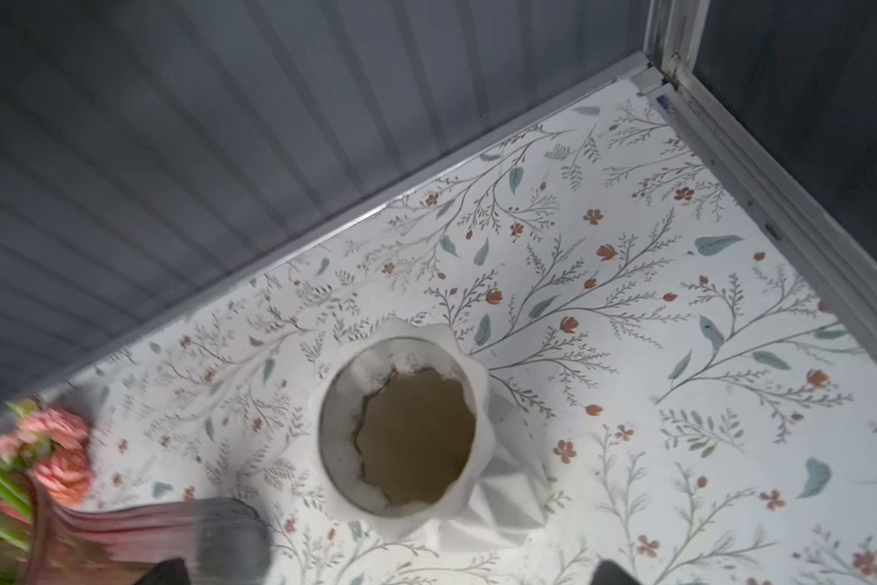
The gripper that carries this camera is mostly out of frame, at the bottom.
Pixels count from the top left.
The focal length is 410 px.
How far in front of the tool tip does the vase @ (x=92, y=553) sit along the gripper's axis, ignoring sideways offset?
Approximately 12.1 cm

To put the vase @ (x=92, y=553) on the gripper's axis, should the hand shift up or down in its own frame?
Down

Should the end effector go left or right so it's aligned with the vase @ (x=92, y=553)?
Left

